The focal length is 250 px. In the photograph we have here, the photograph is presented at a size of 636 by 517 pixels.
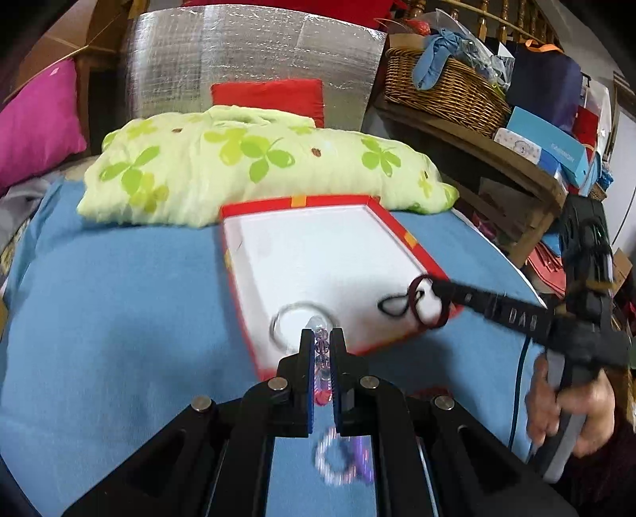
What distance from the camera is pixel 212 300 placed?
252 mm

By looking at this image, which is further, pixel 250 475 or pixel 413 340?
pixel 413 340

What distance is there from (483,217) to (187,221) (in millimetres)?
978

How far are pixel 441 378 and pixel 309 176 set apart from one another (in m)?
0.348

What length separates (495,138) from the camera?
574 mm

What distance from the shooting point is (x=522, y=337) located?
0.286 metres

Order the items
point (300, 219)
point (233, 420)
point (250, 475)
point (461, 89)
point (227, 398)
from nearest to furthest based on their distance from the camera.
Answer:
point (250, 475), point (233, 420), point (227, 398), point (300, 219), point (461, 89)

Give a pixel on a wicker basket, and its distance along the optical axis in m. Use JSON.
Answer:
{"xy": [445, 88], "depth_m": 0.509}

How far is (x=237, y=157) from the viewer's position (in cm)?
33.0

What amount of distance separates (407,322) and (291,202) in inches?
10.06

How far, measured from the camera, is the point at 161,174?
0.282 m

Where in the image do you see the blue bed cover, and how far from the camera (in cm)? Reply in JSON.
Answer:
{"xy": [119, 318], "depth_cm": 20.2}

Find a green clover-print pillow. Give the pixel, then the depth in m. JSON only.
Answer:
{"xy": [258, 159], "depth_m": 0.344}

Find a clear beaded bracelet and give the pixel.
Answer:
(321,346)

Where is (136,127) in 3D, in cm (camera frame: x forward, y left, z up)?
(30.7, 34.8, 27.8)

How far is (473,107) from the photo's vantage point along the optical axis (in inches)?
20.67

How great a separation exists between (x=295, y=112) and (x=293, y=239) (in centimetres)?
65.9

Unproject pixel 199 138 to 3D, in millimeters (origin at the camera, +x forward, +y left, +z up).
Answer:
(317, 191, 216)

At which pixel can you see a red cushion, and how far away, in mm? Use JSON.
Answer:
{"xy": [270, 100], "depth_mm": 695}

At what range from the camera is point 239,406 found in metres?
0.066

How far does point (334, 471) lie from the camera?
147 millimetres

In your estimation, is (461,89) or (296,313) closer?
(296,313)

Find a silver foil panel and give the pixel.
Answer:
(247, 56)
